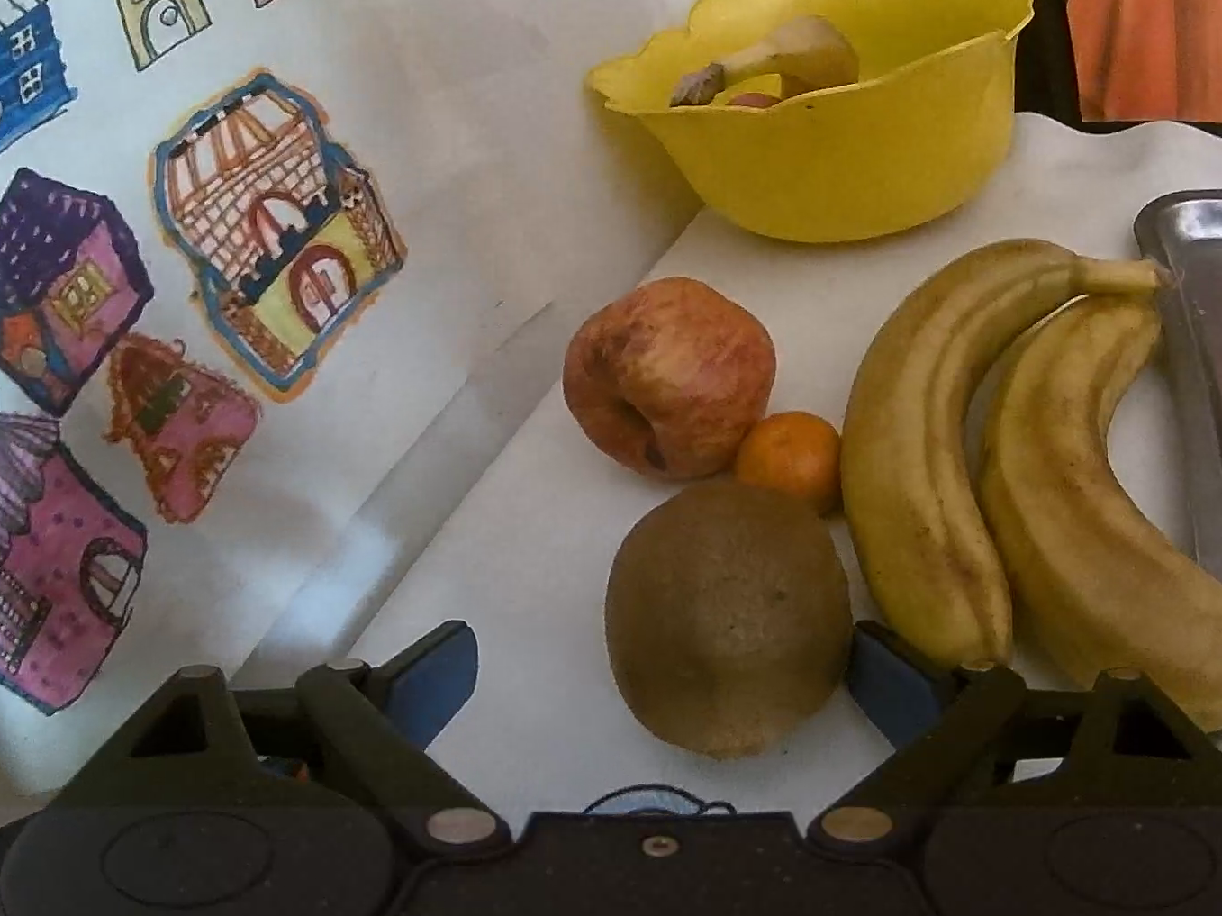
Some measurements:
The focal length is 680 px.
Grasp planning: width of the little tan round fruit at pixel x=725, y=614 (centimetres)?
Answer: 5 centimetres
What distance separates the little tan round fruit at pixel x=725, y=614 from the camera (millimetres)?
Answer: 118 millimetres
